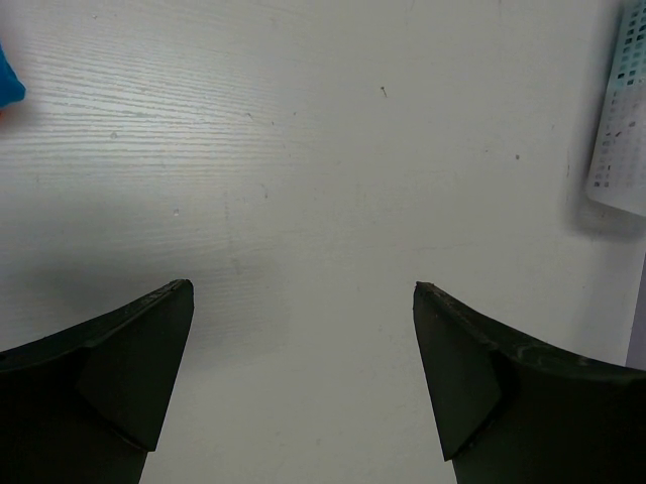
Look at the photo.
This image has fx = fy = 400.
Question: What is the true 3D distance from point [204, 156] to point [632, 285]?
Options: 453 millimeters | 737 millimeters
Answer: 737 millimeters

Question: From where this photo was taken, how far away is point [204, 156]?
Options: 277 millimeters | 536 millimeters
Answer: 277 millimeters

Question: what is distance of point [206, 350] to the camera
Options: 303 millimeters | 165 millimeters | 558 millimeters
Answer: 303 millimeters

Question: What's the depth to point [578, 119]?
Options: 292 millimeters | 498 millimeters
Answer: 498 millimeters

